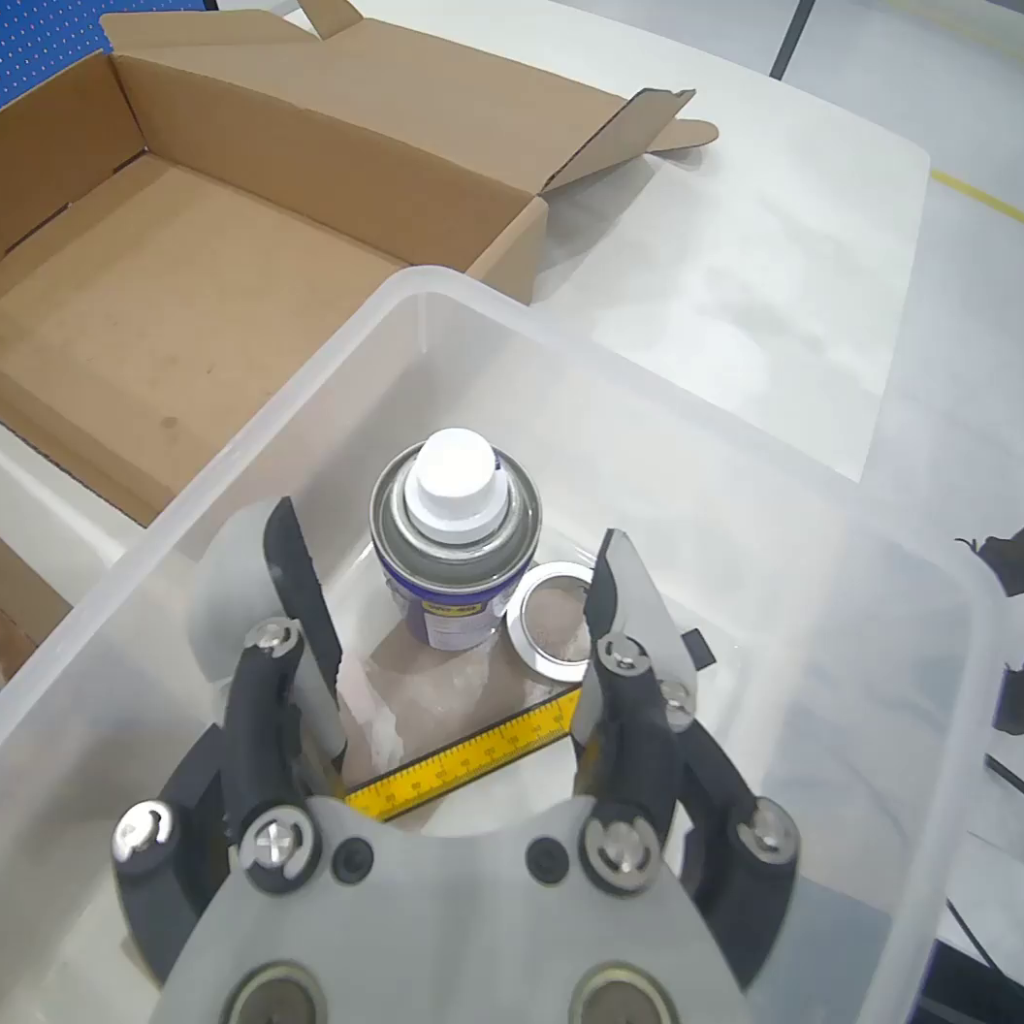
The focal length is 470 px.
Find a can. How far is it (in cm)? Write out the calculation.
Location: (452, 592)
Opposite edges: (371, 497), (521, 575)
Span in the image = √((521 - 371)² + (575 - 497)²) = 169 px
Real span ≈ 4.2 cm
Distance from the camera = focal length × real span / span in the image = 470 × 4.2 / 169 = 11.7 cm
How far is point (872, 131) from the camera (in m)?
0.37
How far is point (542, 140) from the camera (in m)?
0.25
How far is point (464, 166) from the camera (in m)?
0.22
